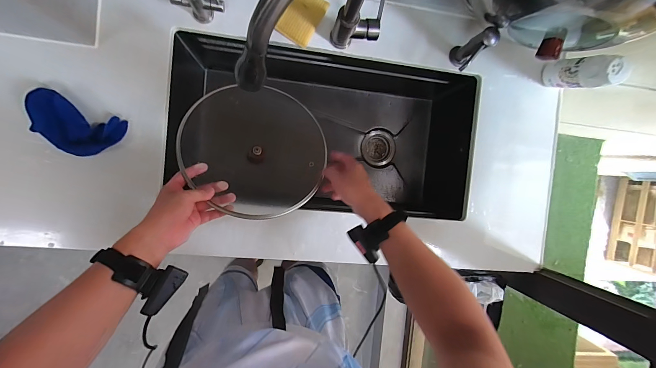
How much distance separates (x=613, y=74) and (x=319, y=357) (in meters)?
0.767

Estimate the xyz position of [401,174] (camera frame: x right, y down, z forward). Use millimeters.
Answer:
(229, -30, 898)

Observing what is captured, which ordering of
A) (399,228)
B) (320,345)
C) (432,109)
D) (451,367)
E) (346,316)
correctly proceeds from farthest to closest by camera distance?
1. (346,316)
2. (432,109)
3. (320,345)
4. (399,228)
5. (451,367)

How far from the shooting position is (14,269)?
1.211m

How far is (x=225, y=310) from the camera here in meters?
0.607

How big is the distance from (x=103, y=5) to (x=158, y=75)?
0.535 feet

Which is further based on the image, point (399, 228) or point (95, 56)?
point (95, 56)

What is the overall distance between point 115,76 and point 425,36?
0.670m

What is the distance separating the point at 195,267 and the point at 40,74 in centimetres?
93.3

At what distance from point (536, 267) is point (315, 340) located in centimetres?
59.0

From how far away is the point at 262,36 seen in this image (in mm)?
348

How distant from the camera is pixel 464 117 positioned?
731 mm

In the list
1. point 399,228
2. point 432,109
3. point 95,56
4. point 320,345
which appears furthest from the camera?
point 432,109

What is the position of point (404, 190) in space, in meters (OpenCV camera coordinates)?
(0.238, 0.019, 0.896)

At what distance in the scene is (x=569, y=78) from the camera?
24.94 inches

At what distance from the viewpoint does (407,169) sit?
89.6 cm

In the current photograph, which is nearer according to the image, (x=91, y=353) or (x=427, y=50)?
(x=91, y=353)

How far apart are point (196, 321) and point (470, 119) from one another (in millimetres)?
777

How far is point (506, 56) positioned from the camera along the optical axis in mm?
768

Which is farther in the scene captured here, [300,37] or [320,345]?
[300,37]

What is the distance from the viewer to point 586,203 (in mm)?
1819

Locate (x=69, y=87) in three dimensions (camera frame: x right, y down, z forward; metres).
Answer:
(-0.505, -0.189, 0.560)

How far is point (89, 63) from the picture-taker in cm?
56.3
